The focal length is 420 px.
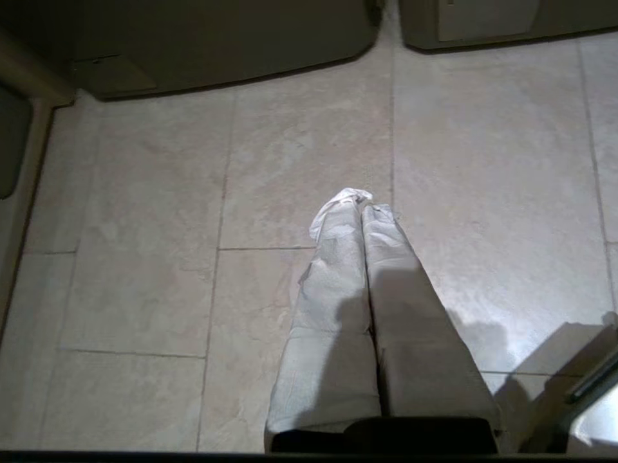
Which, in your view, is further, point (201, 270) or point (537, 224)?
point (201, 270)

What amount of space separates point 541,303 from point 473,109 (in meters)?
0.370

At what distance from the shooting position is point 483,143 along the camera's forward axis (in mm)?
752

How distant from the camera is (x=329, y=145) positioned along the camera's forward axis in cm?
83.8

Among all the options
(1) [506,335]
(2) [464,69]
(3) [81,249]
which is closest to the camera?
(1) [506,335]

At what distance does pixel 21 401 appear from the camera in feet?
2.922

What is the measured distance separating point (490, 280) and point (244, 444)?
51.4cm

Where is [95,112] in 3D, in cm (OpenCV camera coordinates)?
(-51.6, -28.8, 102.8)

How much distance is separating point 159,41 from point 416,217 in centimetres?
57.5

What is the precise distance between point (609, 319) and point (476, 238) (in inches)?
9.13

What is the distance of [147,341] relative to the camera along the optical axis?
841mm

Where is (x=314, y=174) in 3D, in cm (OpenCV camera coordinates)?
(1.2, -11.3, 83.0)

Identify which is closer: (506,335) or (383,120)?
(506,335)

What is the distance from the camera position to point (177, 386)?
801mm

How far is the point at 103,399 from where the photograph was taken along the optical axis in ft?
2.754

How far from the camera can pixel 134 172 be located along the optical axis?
954 mm

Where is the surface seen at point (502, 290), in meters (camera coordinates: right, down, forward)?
(0.321, 0.098, 0.679)

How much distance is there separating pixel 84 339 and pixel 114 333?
0.074 m

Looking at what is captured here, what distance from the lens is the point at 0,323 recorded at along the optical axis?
36.41 inches

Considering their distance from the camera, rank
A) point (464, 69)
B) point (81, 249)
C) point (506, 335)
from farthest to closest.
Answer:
1. point (81, 249)
2. point (464, 69)
3. point (506, 335)

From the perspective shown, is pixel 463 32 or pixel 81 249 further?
pixel 81 249

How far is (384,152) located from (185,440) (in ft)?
2.155

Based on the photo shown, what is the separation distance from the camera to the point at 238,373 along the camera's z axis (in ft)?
2.532
